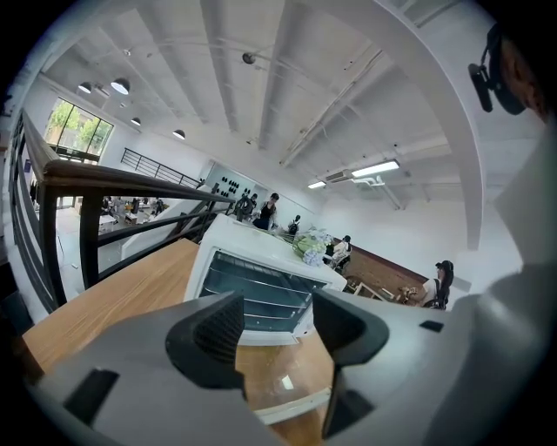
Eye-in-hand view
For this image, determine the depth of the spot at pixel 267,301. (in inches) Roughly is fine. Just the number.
12
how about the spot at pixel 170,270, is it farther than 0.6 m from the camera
No.
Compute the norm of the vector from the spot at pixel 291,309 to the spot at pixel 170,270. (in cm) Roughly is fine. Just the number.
46
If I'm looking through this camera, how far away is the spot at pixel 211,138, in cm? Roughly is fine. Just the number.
489
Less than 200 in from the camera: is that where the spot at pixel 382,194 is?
Yes.
